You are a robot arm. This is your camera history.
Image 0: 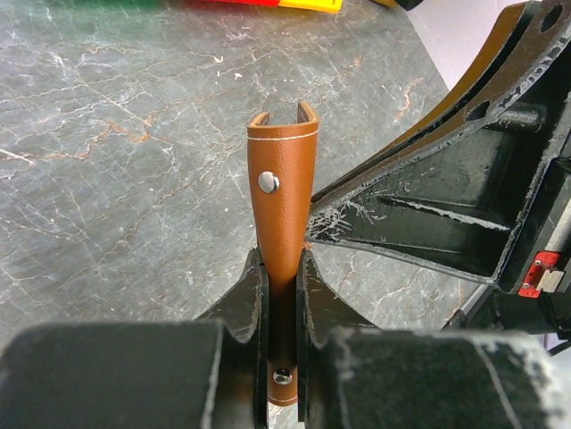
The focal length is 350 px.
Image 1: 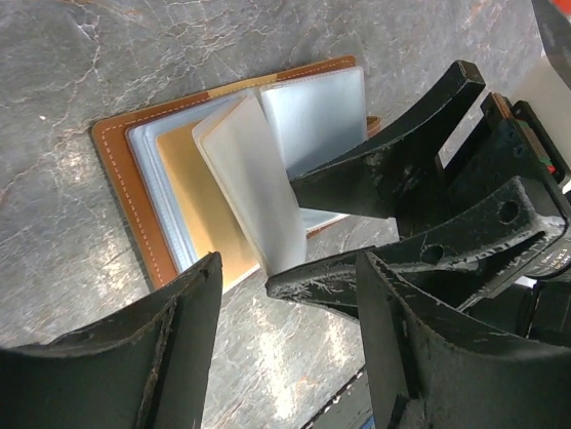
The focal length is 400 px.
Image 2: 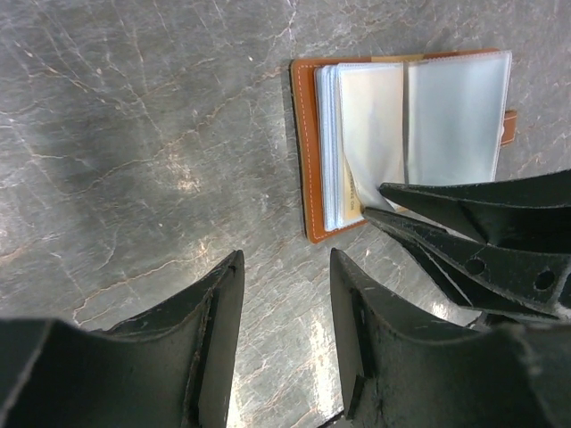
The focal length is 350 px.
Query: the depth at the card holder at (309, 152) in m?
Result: approx. 0.196 metres
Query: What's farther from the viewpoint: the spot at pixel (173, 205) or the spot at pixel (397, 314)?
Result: the spot at pixel (173, 205)
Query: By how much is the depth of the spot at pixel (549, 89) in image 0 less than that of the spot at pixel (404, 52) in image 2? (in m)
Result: 0.116 metres
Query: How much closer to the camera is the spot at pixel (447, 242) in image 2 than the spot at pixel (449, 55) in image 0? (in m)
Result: 0.531 metres
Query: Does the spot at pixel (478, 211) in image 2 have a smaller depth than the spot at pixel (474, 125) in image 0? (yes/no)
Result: no
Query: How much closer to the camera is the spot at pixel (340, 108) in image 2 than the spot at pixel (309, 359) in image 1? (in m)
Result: 0.101 metres
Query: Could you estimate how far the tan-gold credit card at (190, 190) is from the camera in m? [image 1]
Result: approx. 0.192 metres
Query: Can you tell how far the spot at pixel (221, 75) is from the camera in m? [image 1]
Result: approx. 0.204 metres
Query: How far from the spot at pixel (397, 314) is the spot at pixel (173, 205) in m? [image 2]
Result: approx. 0.120 metres
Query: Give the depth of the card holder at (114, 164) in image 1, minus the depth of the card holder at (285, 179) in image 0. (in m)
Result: 0.071 metres
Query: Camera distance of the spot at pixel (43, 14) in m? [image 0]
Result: approx. 0.267 metres
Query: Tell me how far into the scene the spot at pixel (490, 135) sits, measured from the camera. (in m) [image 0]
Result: approx. 0.127 metres
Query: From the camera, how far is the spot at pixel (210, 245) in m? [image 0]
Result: approx. 0.280 metres
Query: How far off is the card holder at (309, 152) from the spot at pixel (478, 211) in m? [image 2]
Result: approx. 0.093 metres
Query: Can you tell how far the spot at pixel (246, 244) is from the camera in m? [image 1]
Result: approx. 0.219 metres
